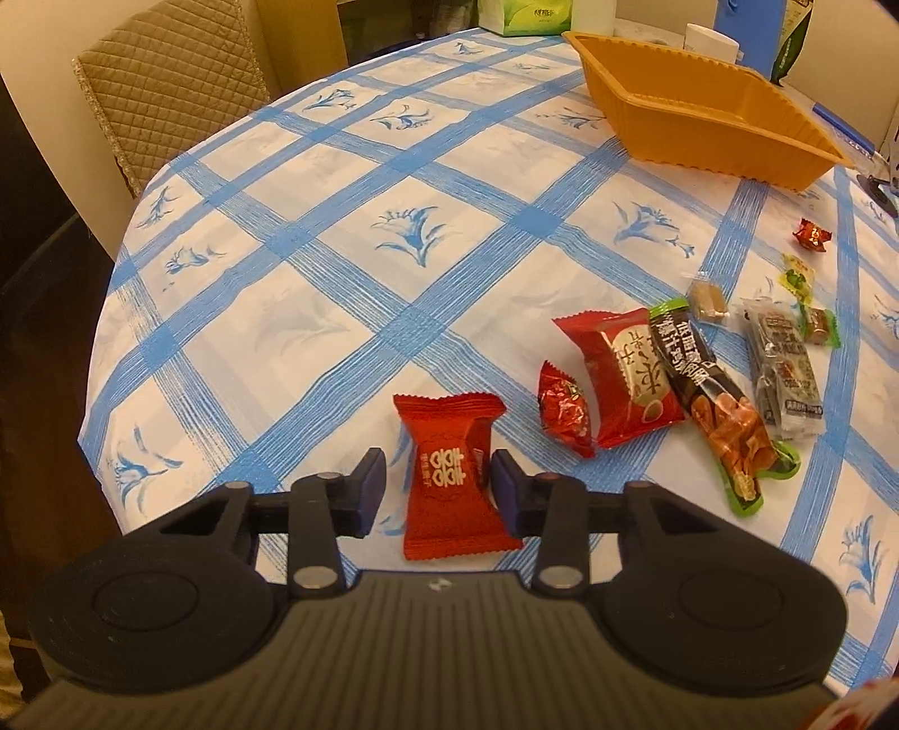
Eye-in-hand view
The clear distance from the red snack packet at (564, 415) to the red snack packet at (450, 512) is 0.02 m.
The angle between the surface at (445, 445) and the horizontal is 7 degrees.
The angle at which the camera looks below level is 59 degrees.
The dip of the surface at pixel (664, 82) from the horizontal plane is 75 degrees.
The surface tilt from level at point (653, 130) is 72 degrees.
